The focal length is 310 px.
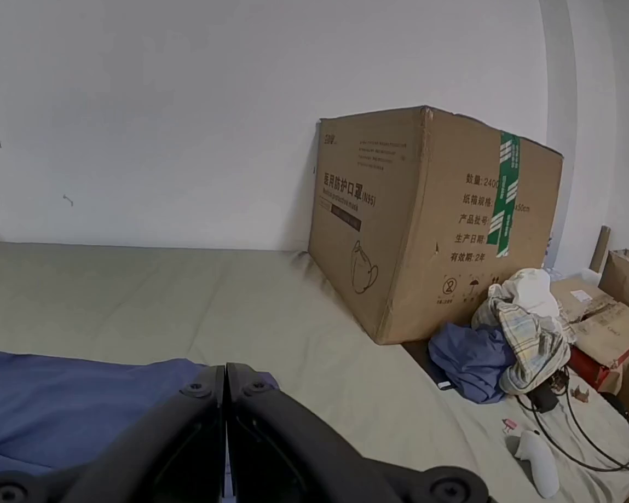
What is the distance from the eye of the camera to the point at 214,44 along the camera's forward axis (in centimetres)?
86.4

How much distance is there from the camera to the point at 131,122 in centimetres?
86.4

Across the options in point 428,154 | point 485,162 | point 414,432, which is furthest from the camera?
point 485,162

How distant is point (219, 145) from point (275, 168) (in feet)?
0.705

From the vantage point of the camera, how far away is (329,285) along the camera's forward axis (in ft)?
3.073

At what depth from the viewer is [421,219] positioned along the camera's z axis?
1.945ft

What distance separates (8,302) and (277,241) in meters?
0.924

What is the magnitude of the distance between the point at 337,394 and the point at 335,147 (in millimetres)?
712

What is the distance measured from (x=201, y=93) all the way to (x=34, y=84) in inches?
25.57

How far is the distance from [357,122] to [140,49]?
76.3 centimetres

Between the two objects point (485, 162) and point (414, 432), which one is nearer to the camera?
point (414, 432)

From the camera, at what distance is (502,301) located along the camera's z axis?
0.629 metres

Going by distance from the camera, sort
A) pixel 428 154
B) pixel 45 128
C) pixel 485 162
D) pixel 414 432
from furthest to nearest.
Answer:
1. pixel 45 128
2. pixel 485 162
3. pixel 428 154
4. pixel 414 432

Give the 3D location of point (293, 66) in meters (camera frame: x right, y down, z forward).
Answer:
(-0.043, -0.647, 0.975)

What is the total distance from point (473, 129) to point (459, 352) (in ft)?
1.451

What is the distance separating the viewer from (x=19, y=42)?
58.8 cm

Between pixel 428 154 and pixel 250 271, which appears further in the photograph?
pixel 250 271

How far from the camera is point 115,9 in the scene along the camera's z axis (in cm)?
69.5

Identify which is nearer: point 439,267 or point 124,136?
point 439,267

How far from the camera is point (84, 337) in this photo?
1.581 ft

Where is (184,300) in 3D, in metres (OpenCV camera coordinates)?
(-0.312, 0.124, 0.706)

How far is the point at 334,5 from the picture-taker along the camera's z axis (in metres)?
0.932

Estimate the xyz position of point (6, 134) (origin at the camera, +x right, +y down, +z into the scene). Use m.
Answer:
(-1.113, -0.439, 0.691)
